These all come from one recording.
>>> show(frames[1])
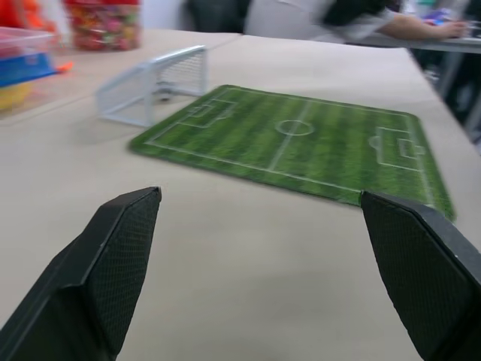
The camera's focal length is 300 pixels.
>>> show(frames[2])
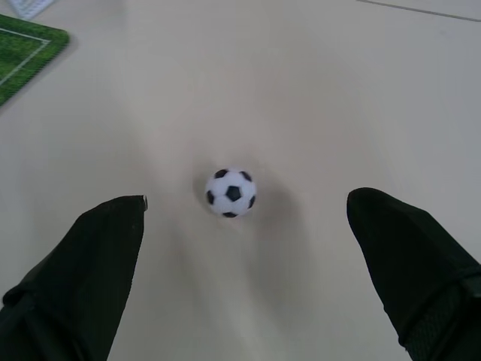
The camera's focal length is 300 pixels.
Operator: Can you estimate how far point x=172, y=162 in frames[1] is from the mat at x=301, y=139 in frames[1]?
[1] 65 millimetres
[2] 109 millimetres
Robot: [2] 109 millimetres
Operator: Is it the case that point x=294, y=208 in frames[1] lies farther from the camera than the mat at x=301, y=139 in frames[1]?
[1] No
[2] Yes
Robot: [1] No
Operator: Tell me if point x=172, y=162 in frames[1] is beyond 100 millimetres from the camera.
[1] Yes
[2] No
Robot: [1] Yes
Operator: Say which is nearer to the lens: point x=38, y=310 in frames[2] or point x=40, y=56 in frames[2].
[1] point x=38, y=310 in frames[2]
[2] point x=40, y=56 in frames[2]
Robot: [1] point x=38, y=310 in frames[2]
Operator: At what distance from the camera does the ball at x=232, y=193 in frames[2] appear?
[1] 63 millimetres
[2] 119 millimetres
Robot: [2] 119 millimetres
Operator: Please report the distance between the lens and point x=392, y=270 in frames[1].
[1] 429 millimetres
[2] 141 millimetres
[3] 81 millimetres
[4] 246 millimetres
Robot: [3] 81 millimetres
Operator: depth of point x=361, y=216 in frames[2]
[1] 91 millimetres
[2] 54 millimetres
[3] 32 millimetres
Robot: [1] 91 millimetres
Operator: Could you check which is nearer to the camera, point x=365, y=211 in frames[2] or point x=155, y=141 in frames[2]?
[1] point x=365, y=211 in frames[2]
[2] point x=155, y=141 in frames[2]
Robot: [1] point x=365, y=211 in frames[2]
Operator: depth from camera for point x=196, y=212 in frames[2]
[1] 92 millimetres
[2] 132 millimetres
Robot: [2] 132 millimetres
